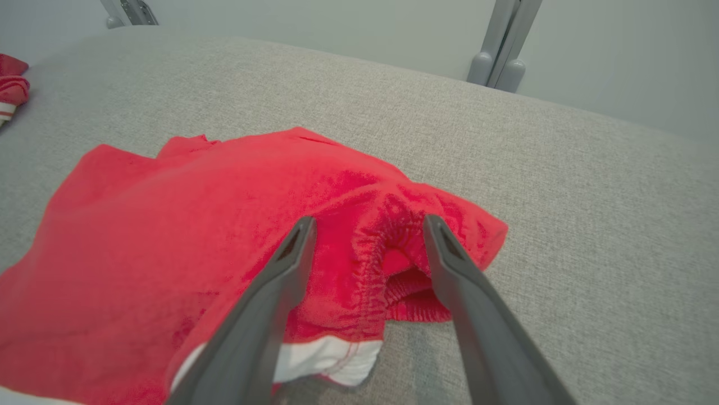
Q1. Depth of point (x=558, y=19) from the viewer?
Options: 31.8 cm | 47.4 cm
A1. 47.4 cm

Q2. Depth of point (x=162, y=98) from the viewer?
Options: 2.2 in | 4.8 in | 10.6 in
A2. 10.6 in

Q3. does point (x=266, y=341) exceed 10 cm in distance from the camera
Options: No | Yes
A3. No

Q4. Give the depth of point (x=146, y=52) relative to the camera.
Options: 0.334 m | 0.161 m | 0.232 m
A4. 0.334 m

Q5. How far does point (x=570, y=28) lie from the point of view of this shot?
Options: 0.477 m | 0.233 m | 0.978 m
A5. 0.477 m

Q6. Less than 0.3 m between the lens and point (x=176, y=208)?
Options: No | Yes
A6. Yes

